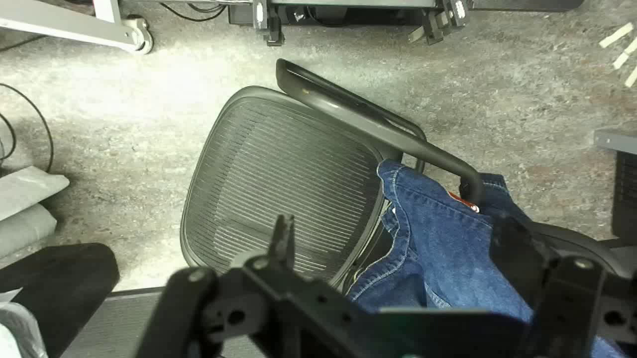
Question: does the spot at pixel [474, 64] exceed 0.7 m in distance from the camera
Answer: Yes

Question: farther from camera: the spot at pixel [398, 207] or the spot at pixel [223, 52]? Tell me briefly.
Answer: It would be the spot at pixel [223, 52].

Question: In this picture, how far from the camera is the spot at pixel [105, 278]? A rough figure will do. Tell me briefly.
Answer: Its depth is about 1.4 m.

Question: Depth to the spot at pixel [62, 151], please. A rough figure will do. Tell me briefly.
Answer: 1.3 m from the camera.

Question: Can you tell how far the spot at pixel [141, 301] is from the camera? A rough figure will do. Tell me briefly.
Answer: That's 1.4 m.

